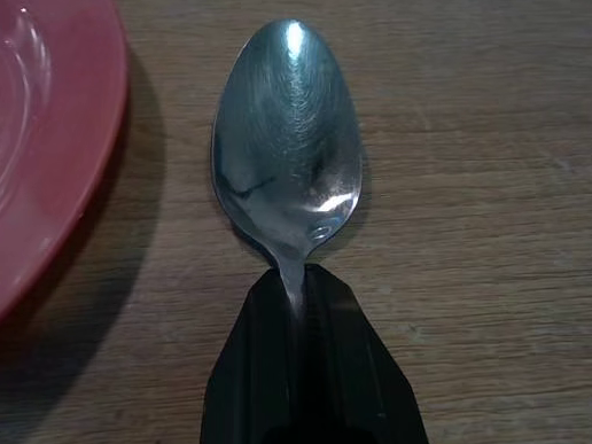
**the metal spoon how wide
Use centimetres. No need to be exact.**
3cm

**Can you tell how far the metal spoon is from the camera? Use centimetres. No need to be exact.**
11cm

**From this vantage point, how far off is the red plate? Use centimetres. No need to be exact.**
13cm

